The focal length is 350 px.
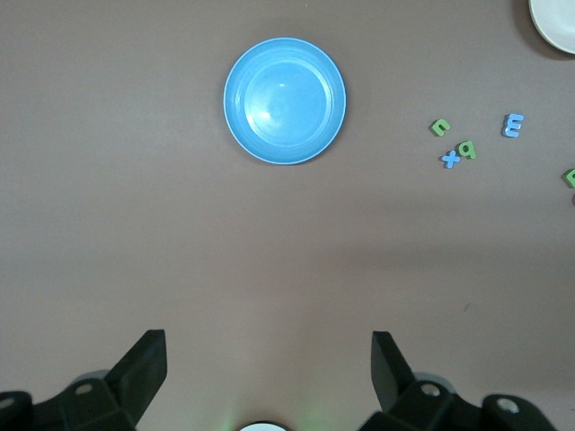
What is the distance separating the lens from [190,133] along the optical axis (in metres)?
0.600

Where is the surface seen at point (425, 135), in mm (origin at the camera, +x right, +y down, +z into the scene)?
(231, -144, 593)

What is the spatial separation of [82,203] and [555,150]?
2.753 feet

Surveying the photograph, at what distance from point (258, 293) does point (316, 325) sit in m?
0.127

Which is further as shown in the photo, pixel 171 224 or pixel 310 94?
pixel 171 224

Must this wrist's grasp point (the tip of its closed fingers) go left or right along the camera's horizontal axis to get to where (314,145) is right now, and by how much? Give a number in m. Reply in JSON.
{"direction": "right", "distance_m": 0.050}

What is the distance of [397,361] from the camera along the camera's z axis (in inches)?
4.81

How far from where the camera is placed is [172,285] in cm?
65.1

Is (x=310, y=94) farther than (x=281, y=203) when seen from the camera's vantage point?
No

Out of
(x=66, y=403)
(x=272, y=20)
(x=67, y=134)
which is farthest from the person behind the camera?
(x=67, y=134)

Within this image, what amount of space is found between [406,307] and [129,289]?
1.709ft

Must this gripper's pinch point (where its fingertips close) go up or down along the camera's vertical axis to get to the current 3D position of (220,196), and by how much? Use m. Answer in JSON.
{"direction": "up", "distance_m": 0.103}

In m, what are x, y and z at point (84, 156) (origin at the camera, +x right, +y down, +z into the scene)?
(-0.365, -0.111, 0.611)

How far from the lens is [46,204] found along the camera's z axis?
2.061ft

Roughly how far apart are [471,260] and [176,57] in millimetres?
628

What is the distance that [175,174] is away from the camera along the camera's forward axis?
61.4 cm

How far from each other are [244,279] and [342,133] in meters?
0.316

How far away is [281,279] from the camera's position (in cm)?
64.4

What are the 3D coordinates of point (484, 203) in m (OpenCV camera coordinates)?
(0.344, -0.028, 0.612)

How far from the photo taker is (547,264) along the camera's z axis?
0.629 meters

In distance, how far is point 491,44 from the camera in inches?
22.22

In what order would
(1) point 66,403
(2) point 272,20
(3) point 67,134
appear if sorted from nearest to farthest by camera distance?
(1) point 66,403 < (2) point 272,20 < (3) point 67,134

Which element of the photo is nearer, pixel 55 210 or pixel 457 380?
pixel 55 210

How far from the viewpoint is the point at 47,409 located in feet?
0.336

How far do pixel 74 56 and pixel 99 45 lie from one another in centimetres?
4.8

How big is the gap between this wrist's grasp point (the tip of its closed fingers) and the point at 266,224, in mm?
466

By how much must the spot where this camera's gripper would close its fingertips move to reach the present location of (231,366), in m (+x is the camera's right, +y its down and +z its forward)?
(-0.105, 0.226, 0.514)
